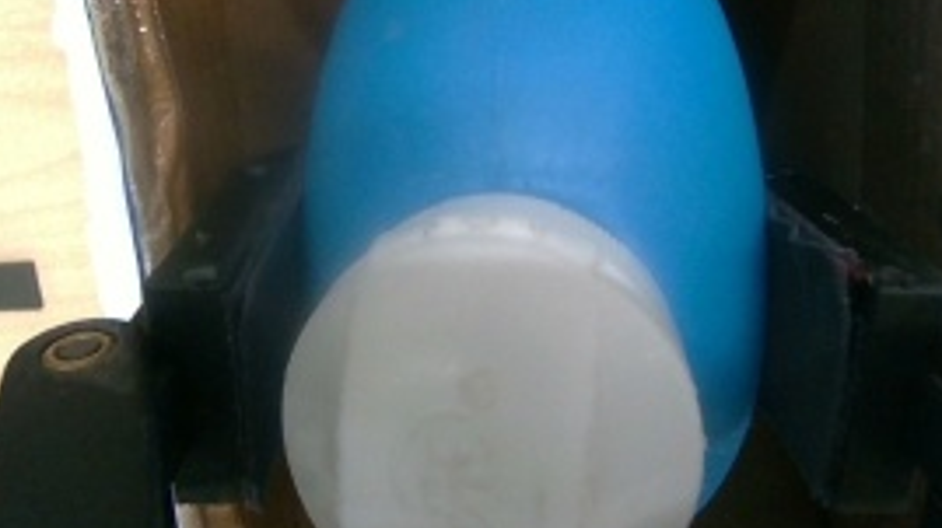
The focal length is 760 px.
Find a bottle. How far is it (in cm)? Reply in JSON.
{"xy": [523, 379], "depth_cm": 5.9}
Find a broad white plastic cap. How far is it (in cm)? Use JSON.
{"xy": [495, 442], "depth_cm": 5.9}
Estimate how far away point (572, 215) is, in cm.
6.8
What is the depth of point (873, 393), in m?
0.069
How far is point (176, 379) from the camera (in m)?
0.070
